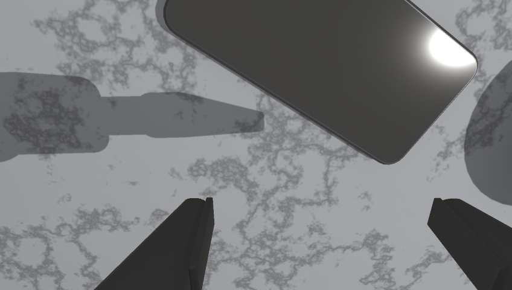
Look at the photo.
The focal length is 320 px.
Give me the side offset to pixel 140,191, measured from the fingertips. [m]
Best guess: 0.093 meters left.
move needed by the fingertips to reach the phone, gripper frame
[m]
Travel 0.018 meters right, 0.038 meters up and 0.072 meters forward.
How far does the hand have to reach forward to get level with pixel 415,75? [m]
Looks like 0.074 meters.
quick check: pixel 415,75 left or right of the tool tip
Right for pixel 415,75.
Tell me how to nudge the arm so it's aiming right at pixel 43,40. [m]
Shift it 0.127 meters left and 0.049 meters up.
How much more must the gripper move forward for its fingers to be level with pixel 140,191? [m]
Approx. 0.072 meters.
